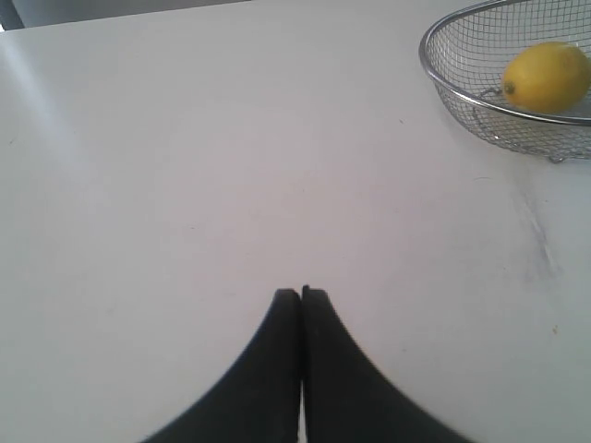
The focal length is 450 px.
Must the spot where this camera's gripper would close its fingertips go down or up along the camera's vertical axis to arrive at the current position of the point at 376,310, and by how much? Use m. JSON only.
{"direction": "down", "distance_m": 0.031}

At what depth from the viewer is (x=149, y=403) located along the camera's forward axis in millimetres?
233

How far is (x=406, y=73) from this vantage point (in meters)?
0.474

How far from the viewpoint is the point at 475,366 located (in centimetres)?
23.4

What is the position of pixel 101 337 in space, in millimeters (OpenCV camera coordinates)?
(-112, 79, 265)

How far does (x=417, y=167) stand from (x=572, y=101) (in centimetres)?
12.8

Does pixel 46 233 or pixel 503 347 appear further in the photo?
pixel 46 233

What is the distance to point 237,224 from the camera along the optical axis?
32.6 centimetres

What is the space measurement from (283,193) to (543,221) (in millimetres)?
180

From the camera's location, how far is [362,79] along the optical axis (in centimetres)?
47.1

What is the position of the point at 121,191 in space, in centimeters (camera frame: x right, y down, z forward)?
(-13.9, -0.8, 36.6)

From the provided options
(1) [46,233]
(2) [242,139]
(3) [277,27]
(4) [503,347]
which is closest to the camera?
(4) [503,347]

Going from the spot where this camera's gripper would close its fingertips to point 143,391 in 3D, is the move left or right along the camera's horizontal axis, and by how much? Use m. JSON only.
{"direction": "left", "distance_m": 0.080}

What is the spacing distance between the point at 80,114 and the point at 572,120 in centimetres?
42.9

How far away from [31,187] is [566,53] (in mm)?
435

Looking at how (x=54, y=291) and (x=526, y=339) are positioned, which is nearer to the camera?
(x=526, y=339)

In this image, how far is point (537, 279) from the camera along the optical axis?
0.272m

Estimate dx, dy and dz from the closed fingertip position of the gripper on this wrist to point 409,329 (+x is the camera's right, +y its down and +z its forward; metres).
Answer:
(0.062, 0.039, 0.133)

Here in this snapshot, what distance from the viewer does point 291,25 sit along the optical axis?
595 mm

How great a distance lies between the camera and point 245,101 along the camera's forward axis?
0.457 m

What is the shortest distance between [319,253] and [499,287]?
10.9cm

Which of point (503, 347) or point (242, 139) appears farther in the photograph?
point (242, 139)

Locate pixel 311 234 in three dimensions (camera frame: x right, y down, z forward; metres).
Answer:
(0.012, 0.023, 0.313)

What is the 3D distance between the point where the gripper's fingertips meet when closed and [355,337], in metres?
0.142

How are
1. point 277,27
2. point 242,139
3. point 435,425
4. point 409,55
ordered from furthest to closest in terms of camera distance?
point 277,27
point 409,55
point 242,139
point 435,425

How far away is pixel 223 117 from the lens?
0.438 metres

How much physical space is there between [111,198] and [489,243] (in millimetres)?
280
